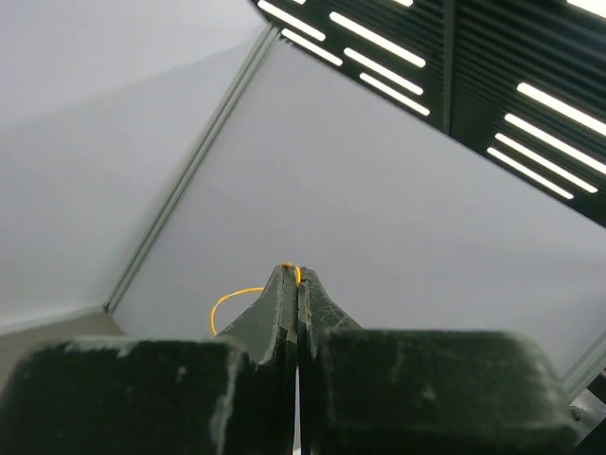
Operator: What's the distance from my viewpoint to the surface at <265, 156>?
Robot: Roughly 97.1 centimeters.
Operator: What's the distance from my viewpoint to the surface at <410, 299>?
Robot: Roughly 83.9 centimeters.
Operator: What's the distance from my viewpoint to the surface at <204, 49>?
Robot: Roughly 84.8 centimeters.
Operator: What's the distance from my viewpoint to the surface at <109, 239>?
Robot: Roughly 98.1 centimeters.
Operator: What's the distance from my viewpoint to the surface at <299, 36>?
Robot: Roughly 369.2 centimeters.
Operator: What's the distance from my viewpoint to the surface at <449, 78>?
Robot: Roughly 276.9 centimeters.
